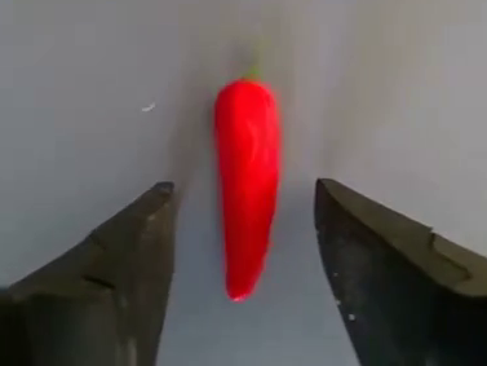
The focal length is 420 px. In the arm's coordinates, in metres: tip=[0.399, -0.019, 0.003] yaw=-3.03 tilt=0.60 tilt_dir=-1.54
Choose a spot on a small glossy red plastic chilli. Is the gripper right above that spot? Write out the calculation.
Small glossy red plastic chilli: pixel (247, 185)
Spot straight below the gripper: (240, 206)
Offset right in the image ≈ 0.002 m
Offset up in the image ≈ 0.005 m
Image right, in the arm's axes = (cos(yaw), sin(yaw)) = (cos(-3.03), sin(-3.03)) = (-0.994, -0.111)
Image up, in the arm's axes = (-sin(yaw), cos(yaw)) = (0.111, -0.994)
Move = offset right × image right + offset up × image up = 0.002 × (-0.994, -0.111) + 0.005 × (0.111, -0.994) = (-0.001, -0.005) m
Goal = tip + move = (0.399, -0.019) + (-0.001, -0.005) = (0.398, -0.024) m
Distance to move = √((-0.001)² + (-0.005)²) = 0.005 m
Lined up (within 0.02 m)? 0.005 < 0.02, so yes
